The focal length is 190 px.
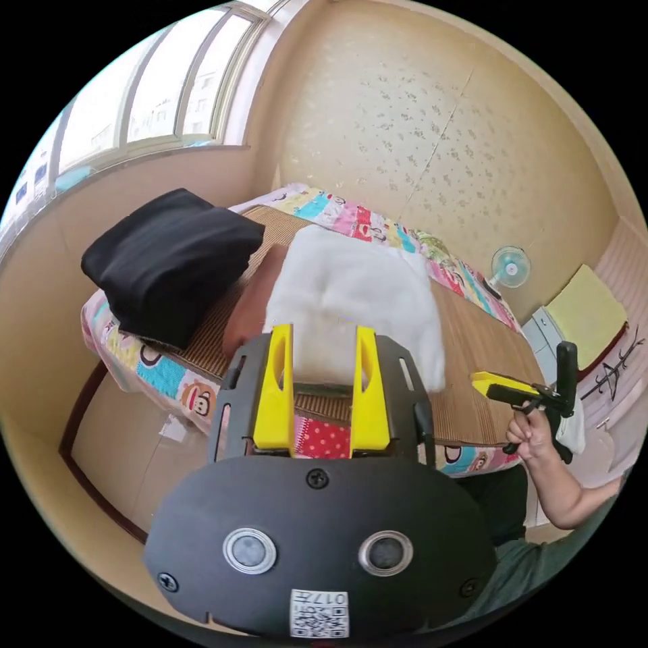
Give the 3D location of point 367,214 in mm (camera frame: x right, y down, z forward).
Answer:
(322, -922, 1337)

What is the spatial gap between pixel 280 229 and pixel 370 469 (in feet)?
2.67

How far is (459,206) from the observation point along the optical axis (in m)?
1.23

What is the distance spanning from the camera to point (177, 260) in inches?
8.41

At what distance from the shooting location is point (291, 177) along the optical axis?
4.624 ft

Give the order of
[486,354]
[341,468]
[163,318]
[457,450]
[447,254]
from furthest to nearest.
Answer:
[447,254] > [486,354] > [457,450] > [163,318] > [341,468]

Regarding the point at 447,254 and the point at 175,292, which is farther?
the point at 447,254

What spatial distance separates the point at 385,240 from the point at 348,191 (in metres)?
0.80

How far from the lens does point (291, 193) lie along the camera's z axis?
111.8 centimetres

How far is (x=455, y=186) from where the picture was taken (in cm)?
112.1

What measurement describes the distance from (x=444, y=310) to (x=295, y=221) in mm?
801

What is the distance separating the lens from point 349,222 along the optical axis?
104.8 centimetres

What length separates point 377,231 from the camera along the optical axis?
1104 mm

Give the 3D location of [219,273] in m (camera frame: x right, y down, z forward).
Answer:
(-0.188, -0.099, 0.291)

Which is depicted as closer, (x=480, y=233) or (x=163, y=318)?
(x=163, y=318)

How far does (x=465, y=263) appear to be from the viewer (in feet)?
5.14

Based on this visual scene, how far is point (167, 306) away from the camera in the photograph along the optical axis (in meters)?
0.22

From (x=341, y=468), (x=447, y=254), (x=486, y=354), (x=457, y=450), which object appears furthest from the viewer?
(x=447, y=254)

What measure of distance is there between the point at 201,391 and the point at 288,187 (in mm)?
1526

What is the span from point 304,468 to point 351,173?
1.89 metres

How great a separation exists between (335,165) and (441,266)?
122.5 centimetres

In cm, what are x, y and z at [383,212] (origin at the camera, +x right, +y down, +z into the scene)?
(50.9, -106.5, 147.8)

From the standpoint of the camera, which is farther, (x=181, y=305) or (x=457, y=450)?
(x=457, y=450)
